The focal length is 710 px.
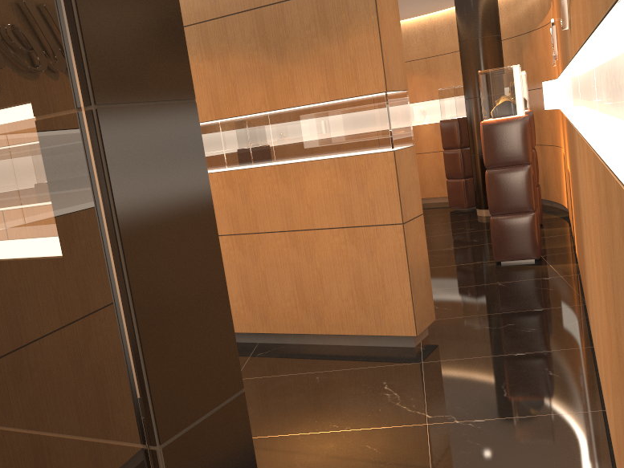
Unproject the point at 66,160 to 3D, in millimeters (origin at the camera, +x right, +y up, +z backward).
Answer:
(-563, 169, -1628)

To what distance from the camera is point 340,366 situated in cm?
505

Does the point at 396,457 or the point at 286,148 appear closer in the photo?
the point at 396,457

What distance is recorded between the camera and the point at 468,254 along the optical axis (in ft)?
26.9

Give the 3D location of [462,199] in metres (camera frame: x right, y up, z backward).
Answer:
(2.45, 0.56, -11.65)

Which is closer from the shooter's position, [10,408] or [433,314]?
[10,408]

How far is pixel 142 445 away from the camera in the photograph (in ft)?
5.93

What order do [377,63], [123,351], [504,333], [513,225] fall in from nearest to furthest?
[123,351] < [377,63] < [504,333] < [513,225]

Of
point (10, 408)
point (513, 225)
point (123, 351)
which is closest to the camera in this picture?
point (10, 408)

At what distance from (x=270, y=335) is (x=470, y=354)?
171 cm

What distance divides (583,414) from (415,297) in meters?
1.62

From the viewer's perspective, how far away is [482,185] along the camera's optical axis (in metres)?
10.7

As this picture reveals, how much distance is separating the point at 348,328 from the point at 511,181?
284cm

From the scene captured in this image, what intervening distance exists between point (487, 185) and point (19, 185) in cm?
637

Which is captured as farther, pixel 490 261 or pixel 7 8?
pixel 490 261

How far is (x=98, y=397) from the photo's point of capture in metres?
1.66

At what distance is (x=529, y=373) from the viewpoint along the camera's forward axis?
442 cm

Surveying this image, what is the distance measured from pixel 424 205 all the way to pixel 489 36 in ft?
11.8

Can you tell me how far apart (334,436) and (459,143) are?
27.2 feet

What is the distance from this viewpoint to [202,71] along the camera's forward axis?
5571 mm

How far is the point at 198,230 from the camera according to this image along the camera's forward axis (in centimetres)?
202

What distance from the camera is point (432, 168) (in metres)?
13.1

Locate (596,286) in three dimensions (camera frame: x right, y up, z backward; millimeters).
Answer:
(1366, -255, -3435)
